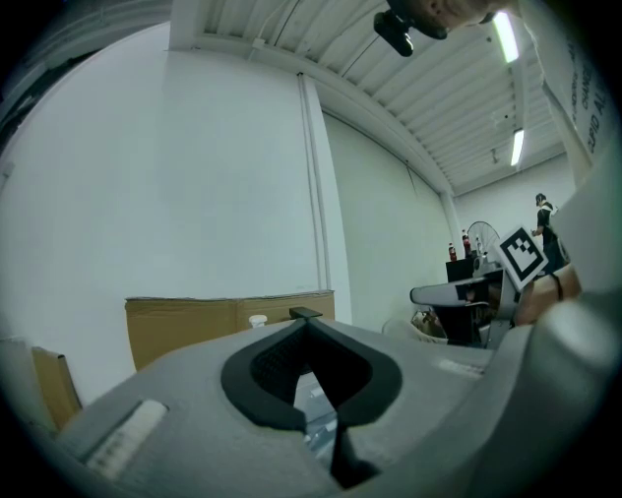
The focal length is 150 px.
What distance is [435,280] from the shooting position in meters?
1.596

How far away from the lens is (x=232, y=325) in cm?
32.9

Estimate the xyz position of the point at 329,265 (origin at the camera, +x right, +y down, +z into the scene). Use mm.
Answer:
(65, 58, 525)

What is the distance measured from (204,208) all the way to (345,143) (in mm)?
1330

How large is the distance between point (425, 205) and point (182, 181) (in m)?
2.708

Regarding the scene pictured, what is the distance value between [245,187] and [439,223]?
9.929ft

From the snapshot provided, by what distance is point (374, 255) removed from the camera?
1.030 metres

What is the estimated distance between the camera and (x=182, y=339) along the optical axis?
260 millimetres

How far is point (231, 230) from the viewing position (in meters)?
0.410

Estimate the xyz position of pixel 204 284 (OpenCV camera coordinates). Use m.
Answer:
(-0.285, 0.097, 0.341)

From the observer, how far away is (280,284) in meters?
0.450

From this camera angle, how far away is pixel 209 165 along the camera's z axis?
1.327ft

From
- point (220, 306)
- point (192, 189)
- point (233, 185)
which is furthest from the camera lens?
point (233, 185)

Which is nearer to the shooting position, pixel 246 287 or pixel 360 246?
pixel 246 287

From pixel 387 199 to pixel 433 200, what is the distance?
75.48 inches

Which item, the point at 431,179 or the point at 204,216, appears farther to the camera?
the point at 431,179

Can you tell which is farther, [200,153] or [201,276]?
[200,153]

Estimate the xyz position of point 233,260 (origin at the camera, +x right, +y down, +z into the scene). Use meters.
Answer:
(-0.221, 0.033, 0.396)

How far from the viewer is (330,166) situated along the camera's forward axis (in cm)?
64.6

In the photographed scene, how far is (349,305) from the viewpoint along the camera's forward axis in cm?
53.4

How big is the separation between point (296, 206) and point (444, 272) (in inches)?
100.20

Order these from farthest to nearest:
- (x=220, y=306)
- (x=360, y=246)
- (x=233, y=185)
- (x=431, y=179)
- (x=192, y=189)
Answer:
(x=431, y=179) → (x=360, y=246) → (x=233, y=185) → (x=192, y=189) → (x=220, y=306)

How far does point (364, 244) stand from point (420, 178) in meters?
2.291
